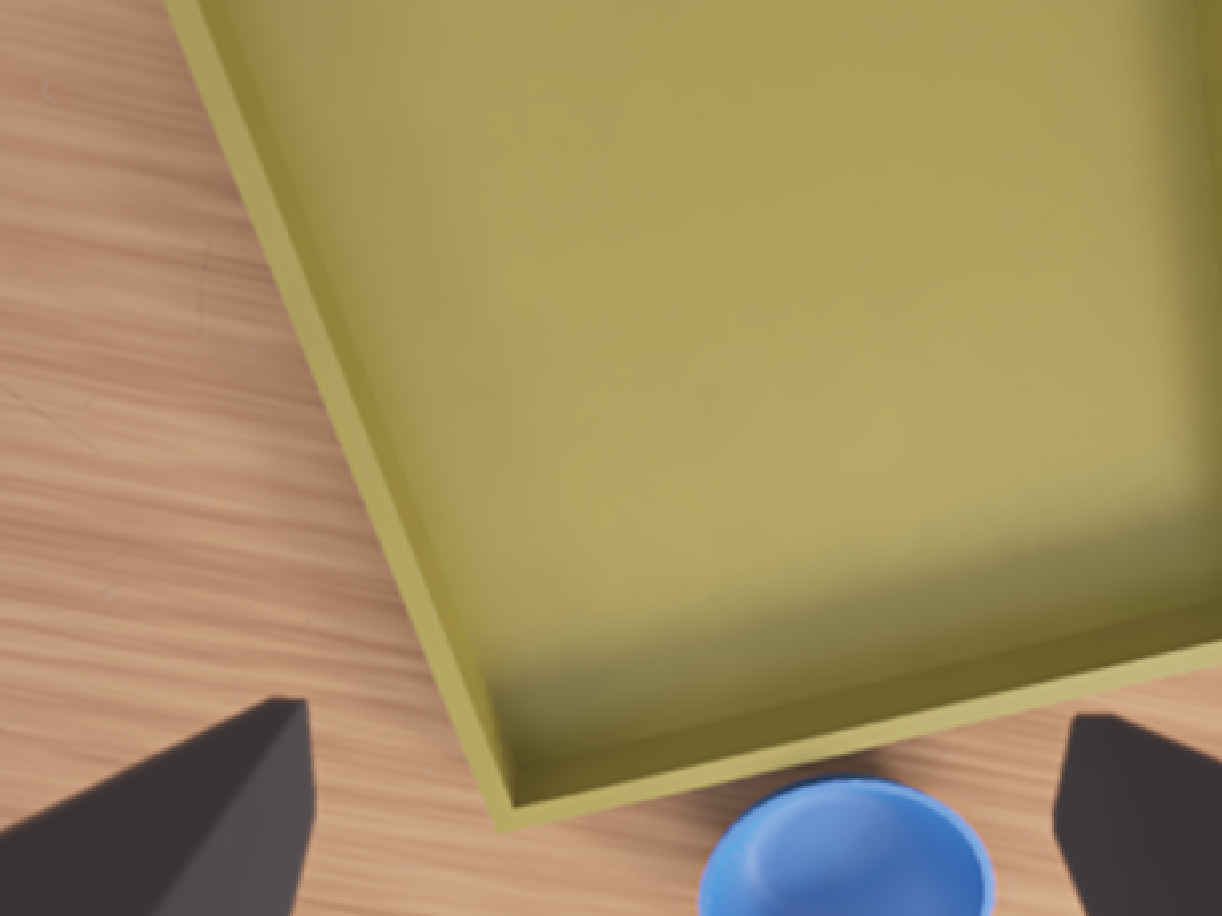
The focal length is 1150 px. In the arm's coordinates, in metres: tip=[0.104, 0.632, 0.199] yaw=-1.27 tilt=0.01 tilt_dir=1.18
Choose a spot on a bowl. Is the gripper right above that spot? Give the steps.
Bowl: pixel (847, 874)
Where the gripper would land: (633, 274)
Offset right in the picture ≈ 0.080 m
Offset up in the picture ≈ -0.206 m
Picture right, in the arm's axes = (cos(yaw), sin(yaw)) = (cos(-1.27), sin(-1.27)) = (0.296, -0.955)
Picture up, in the arm's axes = (-sin(yaw), cos(yaw)) = (0.955, 0.296)
Move = offset right * picture right + offset up * picture up = 0.080 * (0.296, -0.955) + (-0.206) * (0.955, 0.296) = (-0.173, -0.137) m
Goal = tip + move = (0.104, 0.632) + (-0.173, -0.137) = (-0.069, 0.495) m
Length of the move = sqrt((-0.173)^2 + (-0.137)^2) = 0.221 m
Lined up (within 0.02 m)? 0.221 >= 0.02, so no
